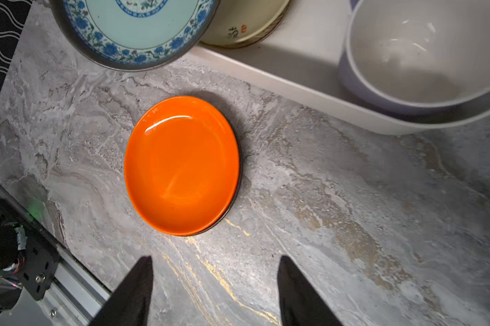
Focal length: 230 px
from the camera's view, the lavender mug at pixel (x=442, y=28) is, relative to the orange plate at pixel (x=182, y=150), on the right.
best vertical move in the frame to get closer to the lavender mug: up
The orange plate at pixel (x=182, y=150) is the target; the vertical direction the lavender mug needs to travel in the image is down.
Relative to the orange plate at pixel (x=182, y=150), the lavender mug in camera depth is closer.
